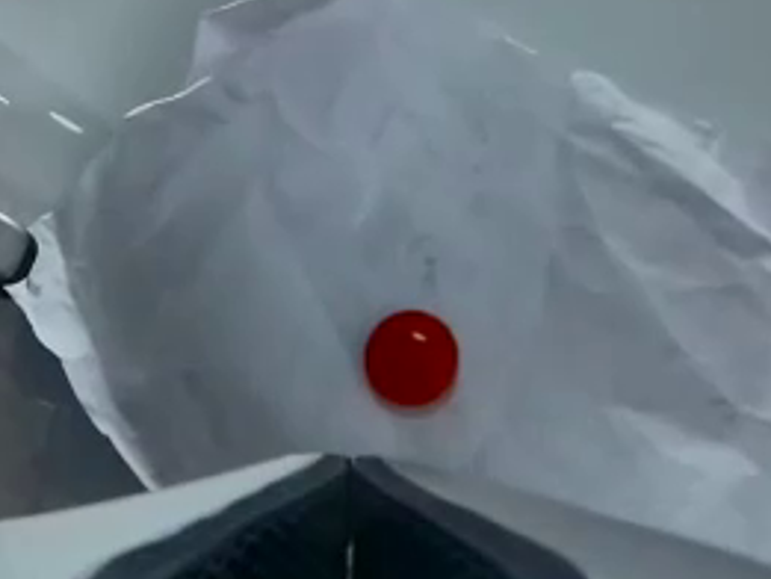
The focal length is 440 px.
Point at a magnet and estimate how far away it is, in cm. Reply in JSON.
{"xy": [412, 361], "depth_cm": 13.8}
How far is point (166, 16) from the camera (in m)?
0.24
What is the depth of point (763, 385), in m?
0.09
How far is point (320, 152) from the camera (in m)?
0.17
